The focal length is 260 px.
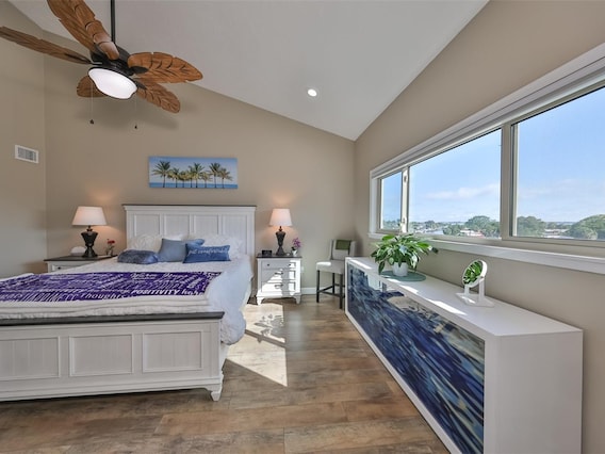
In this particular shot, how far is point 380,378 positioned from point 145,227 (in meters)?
3.75

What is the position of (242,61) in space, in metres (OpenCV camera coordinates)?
(-0.70, -1.94, 3.03)

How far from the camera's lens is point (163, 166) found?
4047mm

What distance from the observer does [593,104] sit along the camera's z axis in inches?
43.2

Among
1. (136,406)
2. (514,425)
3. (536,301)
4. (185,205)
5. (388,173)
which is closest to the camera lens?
(514,425)

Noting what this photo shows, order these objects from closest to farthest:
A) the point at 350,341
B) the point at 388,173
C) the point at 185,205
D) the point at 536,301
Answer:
the point at 536,301
the point at 350,341
the point at 388,173
the point at 185,205

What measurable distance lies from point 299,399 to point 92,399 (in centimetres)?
142

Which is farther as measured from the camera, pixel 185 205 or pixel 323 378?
pixel 185 205

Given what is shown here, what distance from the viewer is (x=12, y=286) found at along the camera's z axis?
80.3 inches

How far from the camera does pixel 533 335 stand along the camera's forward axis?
1048mm

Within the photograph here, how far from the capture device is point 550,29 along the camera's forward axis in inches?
46.7

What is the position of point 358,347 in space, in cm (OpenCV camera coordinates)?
(54, 116, 248)

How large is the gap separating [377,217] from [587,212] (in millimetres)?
2571

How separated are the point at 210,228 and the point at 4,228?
96.4 inches

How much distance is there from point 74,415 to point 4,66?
4.24m

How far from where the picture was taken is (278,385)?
6.29 ft

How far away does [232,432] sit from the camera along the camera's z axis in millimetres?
1508

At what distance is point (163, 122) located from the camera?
4039mm

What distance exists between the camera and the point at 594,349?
1029 mm

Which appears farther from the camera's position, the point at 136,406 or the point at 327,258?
the point at 327,258

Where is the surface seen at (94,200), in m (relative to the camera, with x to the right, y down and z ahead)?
(-3.18, -0.40, 4.01)

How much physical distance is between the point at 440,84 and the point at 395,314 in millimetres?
1835

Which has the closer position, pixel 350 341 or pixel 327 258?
pixel 350 341
